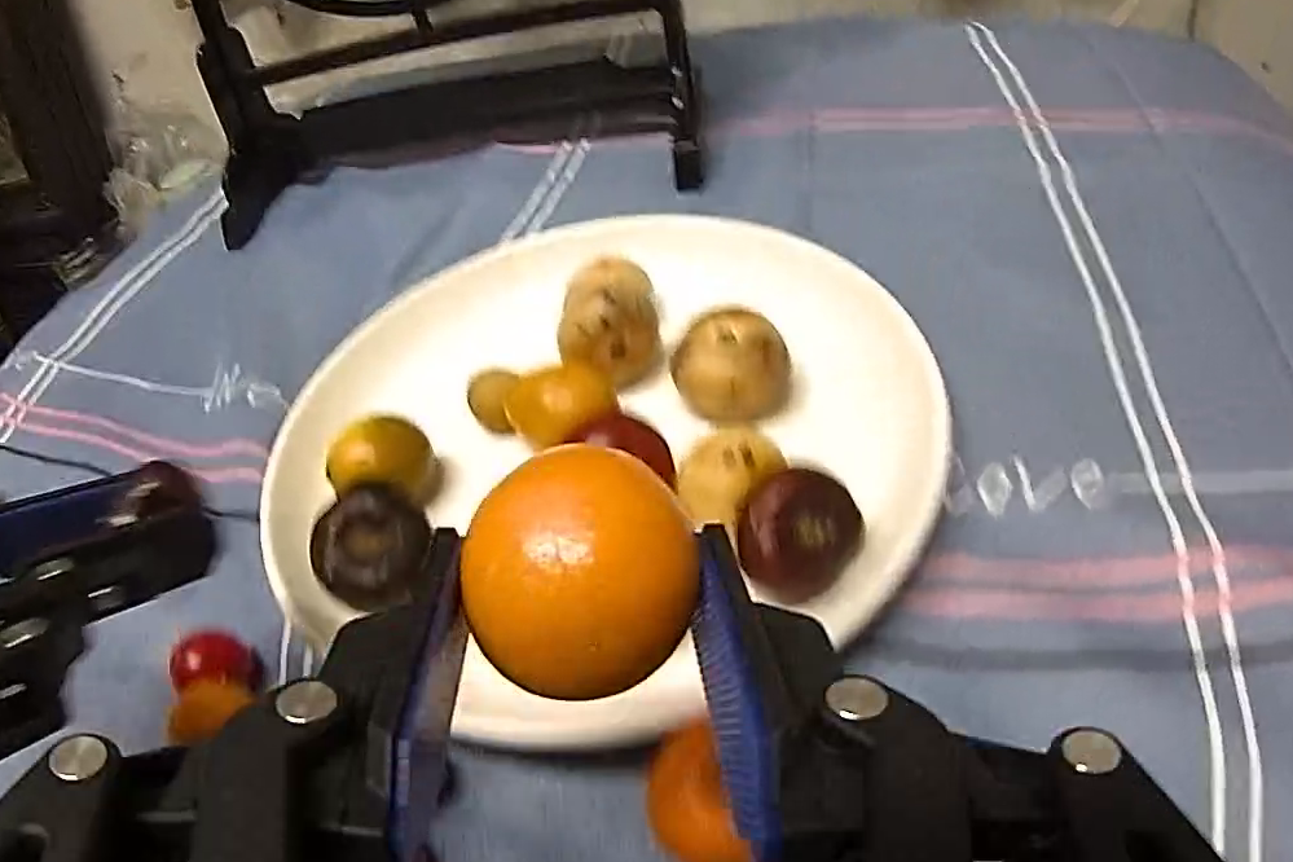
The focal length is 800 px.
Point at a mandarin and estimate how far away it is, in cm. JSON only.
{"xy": [577, 558], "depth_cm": 10.1}
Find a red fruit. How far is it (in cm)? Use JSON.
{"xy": [634, 430], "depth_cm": 26.0}
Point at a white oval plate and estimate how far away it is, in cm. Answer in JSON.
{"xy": [865, 412], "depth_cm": 28.0}
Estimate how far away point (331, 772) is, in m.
0.068
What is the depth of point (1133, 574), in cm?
20.6
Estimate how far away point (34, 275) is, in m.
1.523
